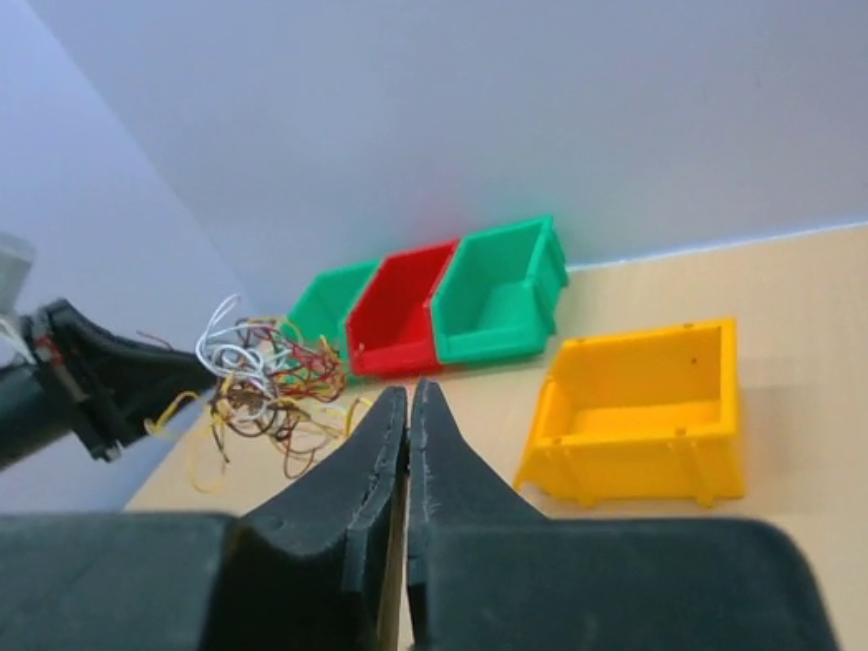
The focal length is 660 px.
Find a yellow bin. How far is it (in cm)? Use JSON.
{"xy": [636, 416], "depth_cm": 55.7}
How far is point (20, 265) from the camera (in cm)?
37.4
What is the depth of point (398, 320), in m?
0.861
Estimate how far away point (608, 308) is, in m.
0.701
